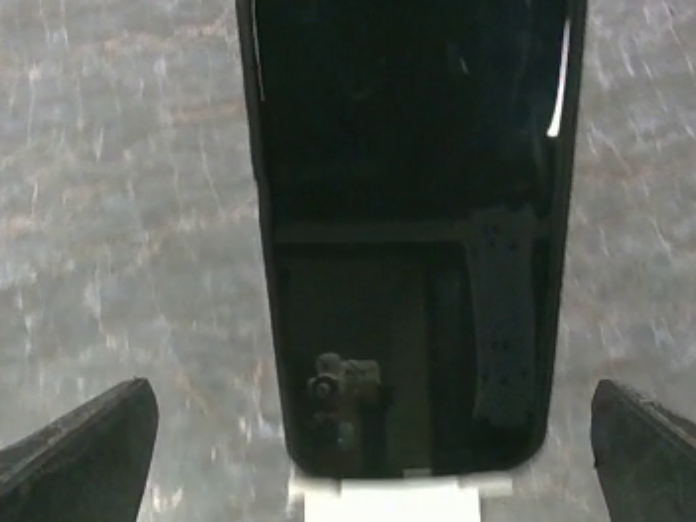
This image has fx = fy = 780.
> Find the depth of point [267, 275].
19.7 cm
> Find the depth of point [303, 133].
17.6 cm
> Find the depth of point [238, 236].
32.1 cm
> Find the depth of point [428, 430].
21.7 cm
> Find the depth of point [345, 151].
17.9 cm
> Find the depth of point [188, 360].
31.0 cm
